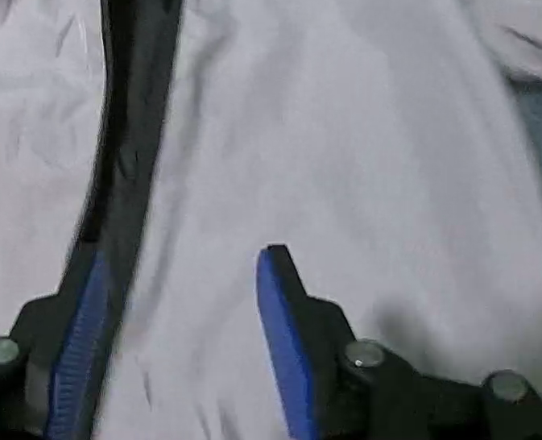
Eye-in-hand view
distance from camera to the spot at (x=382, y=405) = 7.3cm
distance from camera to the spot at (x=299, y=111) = 24.9cm
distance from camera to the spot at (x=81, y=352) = 8.5cm
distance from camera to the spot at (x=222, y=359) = 22.5cm
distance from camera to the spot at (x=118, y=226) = 25.6cm
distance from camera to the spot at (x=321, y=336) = 9.0cm
